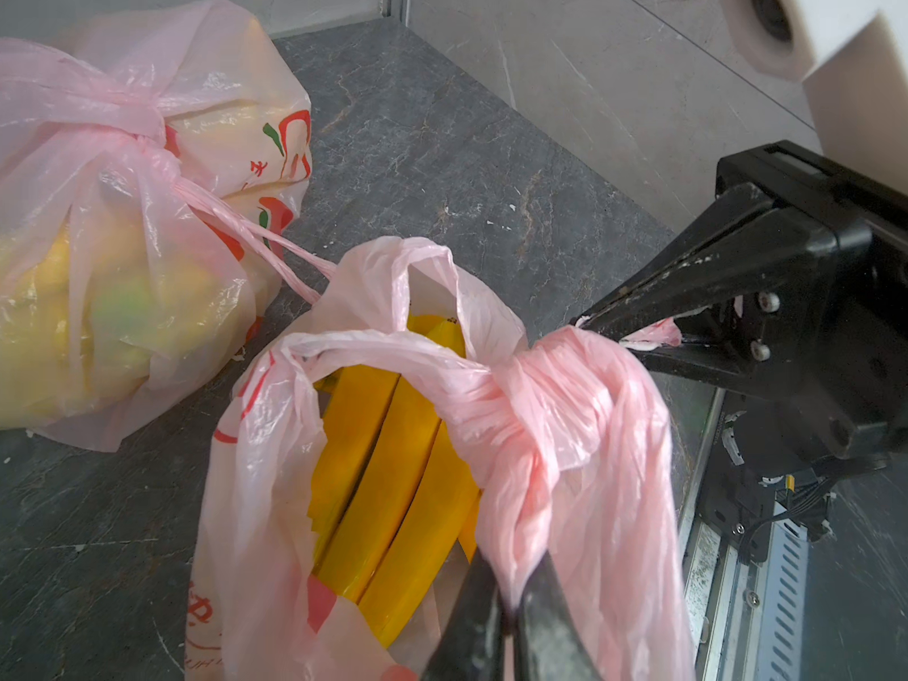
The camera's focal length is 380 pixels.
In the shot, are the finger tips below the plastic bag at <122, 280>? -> yes
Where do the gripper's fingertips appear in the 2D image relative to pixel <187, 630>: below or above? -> above
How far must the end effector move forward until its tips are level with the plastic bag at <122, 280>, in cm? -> 12.6
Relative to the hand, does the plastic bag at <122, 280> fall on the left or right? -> left
